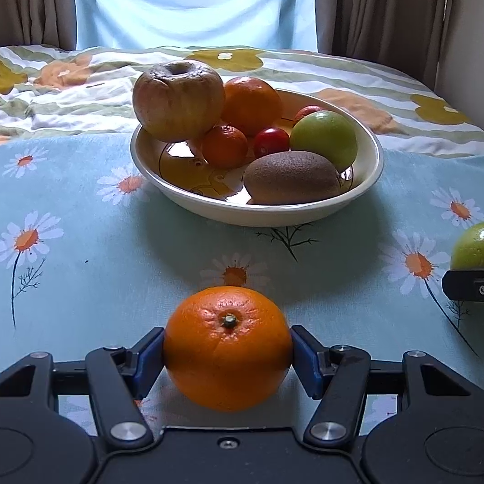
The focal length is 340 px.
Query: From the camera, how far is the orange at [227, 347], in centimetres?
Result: 12.0
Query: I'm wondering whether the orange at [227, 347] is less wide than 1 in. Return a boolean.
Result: false
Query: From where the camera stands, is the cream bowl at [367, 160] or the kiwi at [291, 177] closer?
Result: kiwi
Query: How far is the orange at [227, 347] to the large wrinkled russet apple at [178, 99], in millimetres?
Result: 176
